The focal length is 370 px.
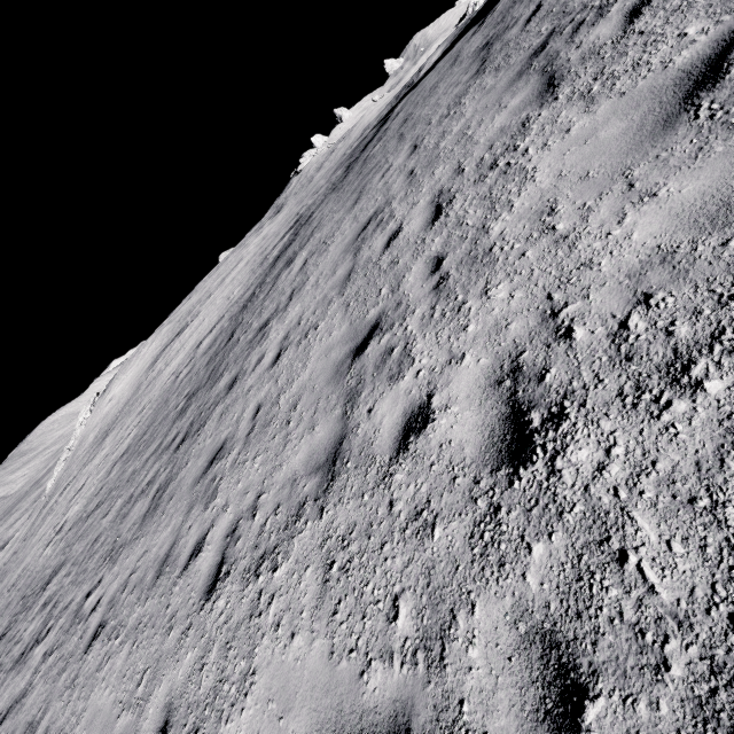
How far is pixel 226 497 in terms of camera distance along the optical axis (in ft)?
18.5

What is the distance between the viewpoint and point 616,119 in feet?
12.1

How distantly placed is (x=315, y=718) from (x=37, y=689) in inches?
336

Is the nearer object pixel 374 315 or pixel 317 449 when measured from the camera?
pixel 317 449

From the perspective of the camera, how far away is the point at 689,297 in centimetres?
226

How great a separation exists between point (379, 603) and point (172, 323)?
35.6 meters

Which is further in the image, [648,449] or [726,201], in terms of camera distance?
[726,201]

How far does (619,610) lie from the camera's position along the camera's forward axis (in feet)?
5.67

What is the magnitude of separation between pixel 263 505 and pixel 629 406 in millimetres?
4115

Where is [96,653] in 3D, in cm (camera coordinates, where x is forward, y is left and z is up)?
(597, 440, -466)

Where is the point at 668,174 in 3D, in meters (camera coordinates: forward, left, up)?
(2.88, -2.36, 1.50)

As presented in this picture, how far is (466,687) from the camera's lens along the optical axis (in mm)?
2006

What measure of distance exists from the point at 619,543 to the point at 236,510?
4.64 m

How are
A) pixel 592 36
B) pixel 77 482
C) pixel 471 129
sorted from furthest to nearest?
1. pixel 77 482
2. pixel 471 129
3. pixel 592 36

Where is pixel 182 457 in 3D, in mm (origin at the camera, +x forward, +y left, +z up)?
(8688, 4357, -2131)

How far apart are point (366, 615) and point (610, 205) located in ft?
12.6

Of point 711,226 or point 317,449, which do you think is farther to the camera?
point 317,449

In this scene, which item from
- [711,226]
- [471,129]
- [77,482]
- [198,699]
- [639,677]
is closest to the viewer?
[639,677]

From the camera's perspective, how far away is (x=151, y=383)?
75.5ft

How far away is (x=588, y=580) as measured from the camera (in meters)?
1.87

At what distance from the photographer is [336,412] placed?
461 centimetres

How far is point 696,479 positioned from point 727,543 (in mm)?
289

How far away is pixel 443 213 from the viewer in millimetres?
5469
